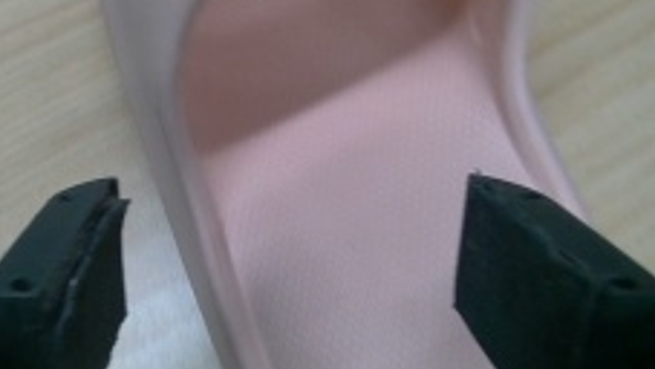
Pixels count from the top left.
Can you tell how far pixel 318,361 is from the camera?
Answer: 16.4cm
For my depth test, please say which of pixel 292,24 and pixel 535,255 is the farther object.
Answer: pixel 292,24
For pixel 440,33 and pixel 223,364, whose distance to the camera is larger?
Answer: pixel 440,33
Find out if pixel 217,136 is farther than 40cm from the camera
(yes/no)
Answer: no
